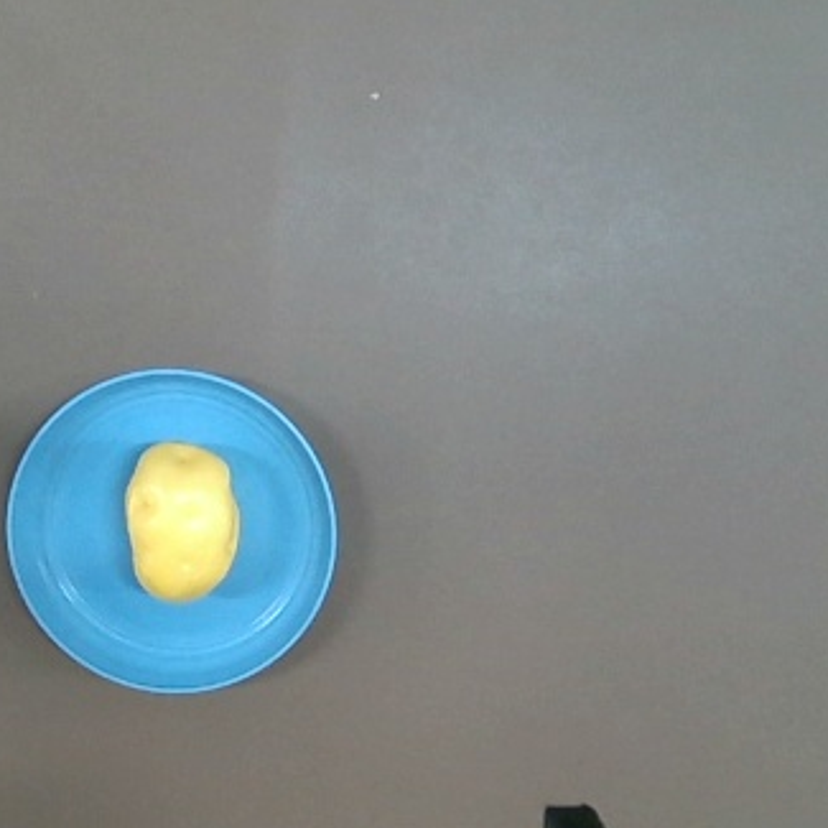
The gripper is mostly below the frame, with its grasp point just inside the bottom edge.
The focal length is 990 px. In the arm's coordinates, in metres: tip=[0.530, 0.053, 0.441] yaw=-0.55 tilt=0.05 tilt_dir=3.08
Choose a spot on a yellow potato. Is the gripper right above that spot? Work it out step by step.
Yellow potato: pixel (179, 500)
Spot straight below the gripper: (327, 464)
Error right in the picture ≈ -0.081 m
Error up in the picture ≈ -0.012 m
Picture right, in the arm's axes = (cos(yaw), sin(yaw)) = (cos(-0.55), sin(-0.55)) = (0.853, -0.523)
Picture up, in the arm's axes = (-sin(yaw), cos(yaw)) = (0.523, 0.853)
Move = error right × picture right + error up × picture up = -0.081 × (0.853, -0.523) + (-0.012) × (0.523, 0.853) = (-0.075, 0.032) m
Goal = tip + move = (0.530, 0.053) + (-0.075, 0.032) = (0.455, 0.085) m
Distance to move = √((-0.075)² + 0.032²) = 0.082 m
Lined up (within 0.02 m)? 0.082 ≥ 0.02, so no
